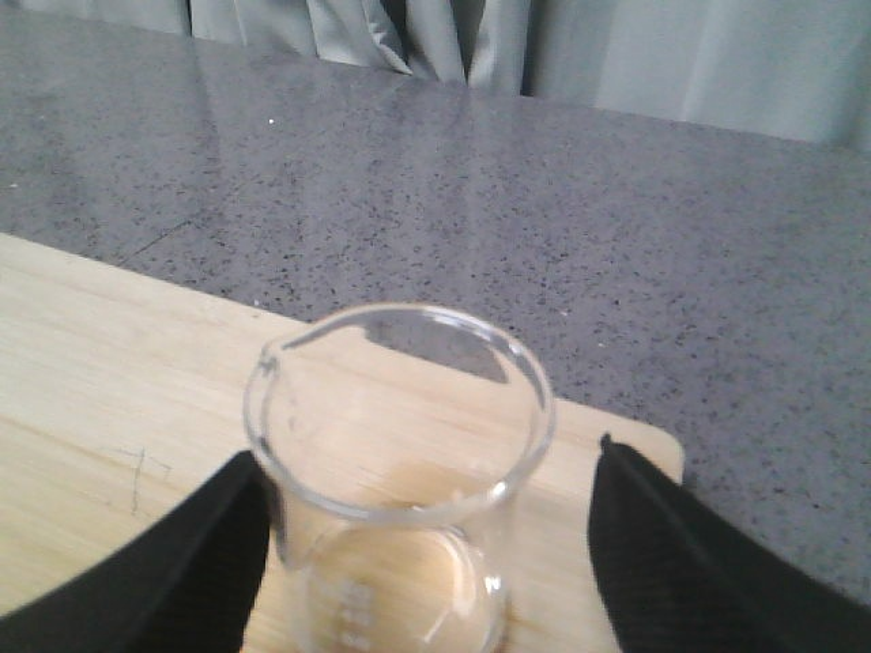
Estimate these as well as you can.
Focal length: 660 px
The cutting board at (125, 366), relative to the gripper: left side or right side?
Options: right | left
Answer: left
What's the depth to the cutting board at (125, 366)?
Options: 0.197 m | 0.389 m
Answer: 0.197 m
